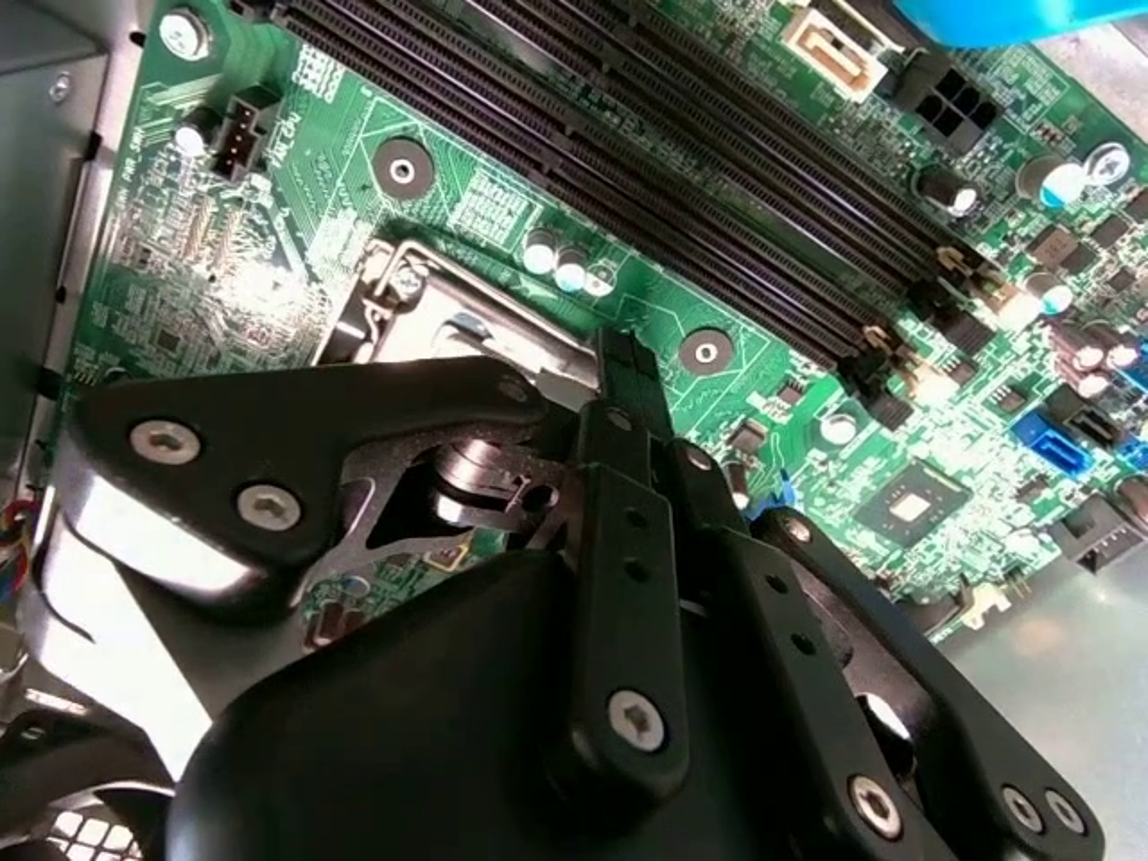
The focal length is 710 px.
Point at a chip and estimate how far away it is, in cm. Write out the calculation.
Location: (915, 503)
Endpoints: (879, 534), (947, 475)
Size in the image = sqrt((947 - 879)^2 + (534 - 475)^2) = 90 px
Actual size: about 2.3 cm
Depth = focal length * actual size / size in the image = 710 * 2.3 / 90 = 18.1 cm
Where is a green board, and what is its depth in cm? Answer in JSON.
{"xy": [221, 277], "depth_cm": 15.3}
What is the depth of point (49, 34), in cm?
12.7
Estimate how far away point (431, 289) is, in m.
0.15
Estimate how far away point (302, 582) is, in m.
0.07
